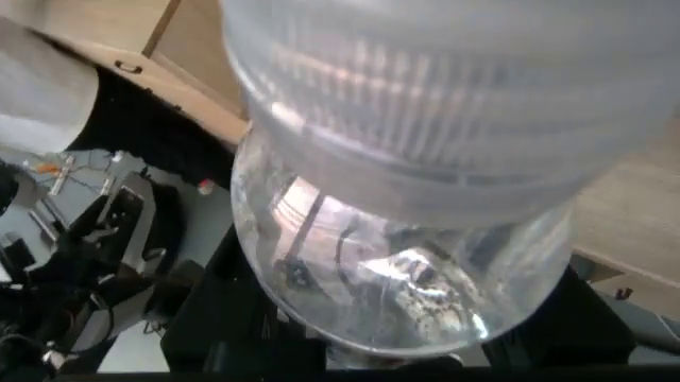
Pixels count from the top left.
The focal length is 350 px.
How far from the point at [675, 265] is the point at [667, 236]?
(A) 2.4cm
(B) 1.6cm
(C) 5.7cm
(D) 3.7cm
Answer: D
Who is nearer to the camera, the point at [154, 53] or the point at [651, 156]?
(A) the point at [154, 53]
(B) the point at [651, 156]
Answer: B
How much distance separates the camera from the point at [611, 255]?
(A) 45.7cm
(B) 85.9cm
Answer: A
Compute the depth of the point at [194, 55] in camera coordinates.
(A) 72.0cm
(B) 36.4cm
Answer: A
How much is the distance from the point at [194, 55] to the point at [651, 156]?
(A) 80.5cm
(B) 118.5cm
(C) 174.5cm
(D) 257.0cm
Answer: A
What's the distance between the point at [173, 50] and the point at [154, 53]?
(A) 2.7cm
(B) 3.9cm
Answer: B
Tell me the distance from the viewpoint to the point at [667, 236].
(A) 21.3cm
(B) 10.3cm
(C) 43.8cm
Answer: C
